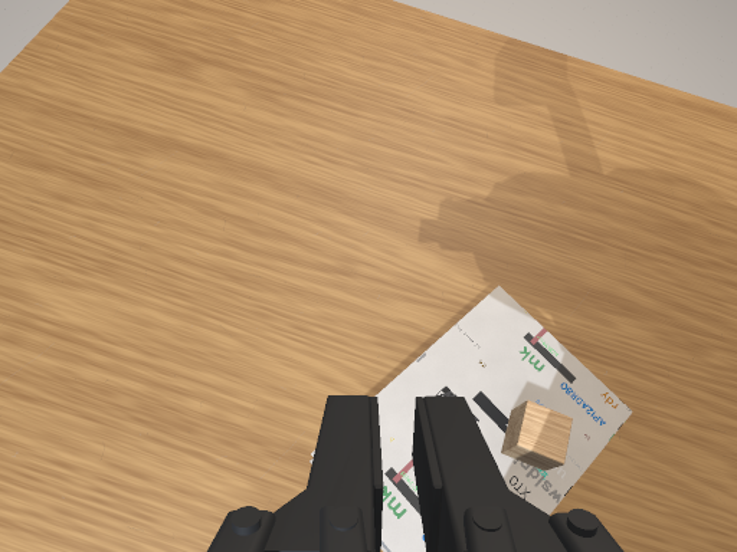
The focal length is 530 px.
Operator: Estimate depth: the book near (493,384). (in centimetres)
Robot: 40.3cm
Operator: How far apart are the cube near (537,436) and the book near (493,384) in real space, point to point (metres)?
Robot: 0.057m
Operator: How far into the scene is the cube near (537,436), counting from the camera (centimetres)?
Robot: 35.5cm
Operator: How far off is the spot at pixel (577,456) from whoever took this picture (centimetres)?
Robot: 38.5cm
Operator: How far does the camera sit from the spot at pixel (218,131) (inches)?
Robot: 20.8in
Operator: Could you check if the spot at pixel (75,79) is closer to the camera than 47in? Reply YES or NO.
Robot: YES
